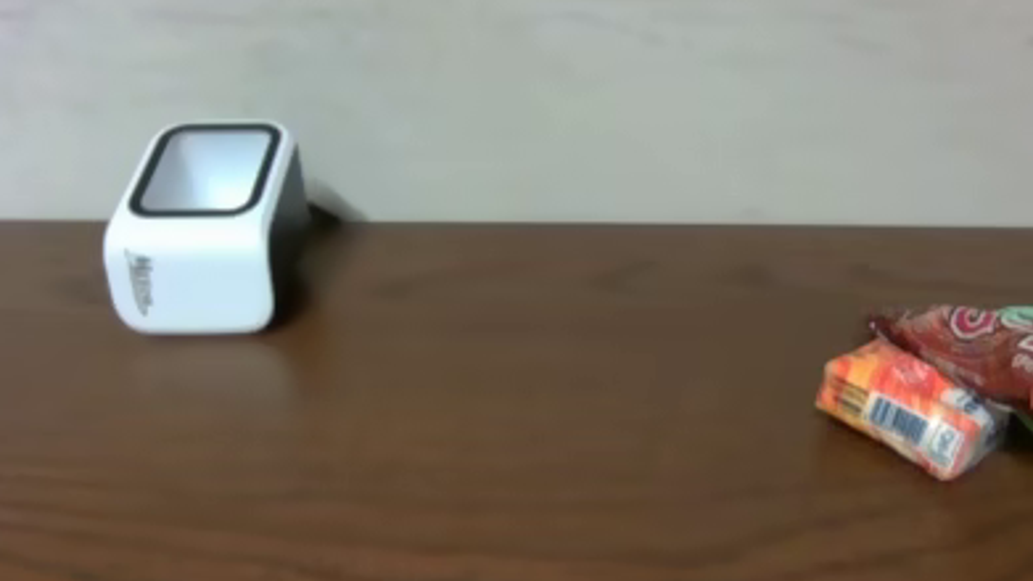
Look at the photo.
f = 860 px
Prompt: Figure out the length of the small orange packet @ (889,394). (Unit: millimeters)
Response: approximately 78 millimeters

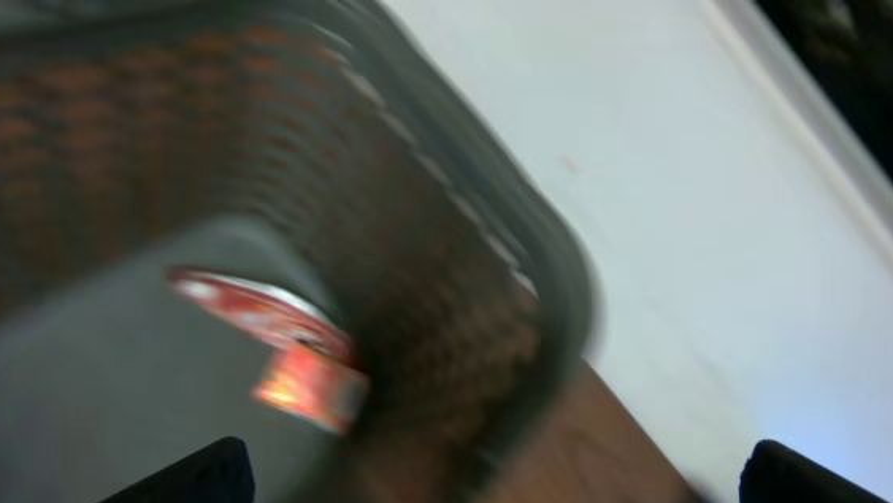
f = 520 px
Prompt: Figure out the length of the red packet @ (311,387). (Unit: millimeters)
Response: approximately 80 millimeters

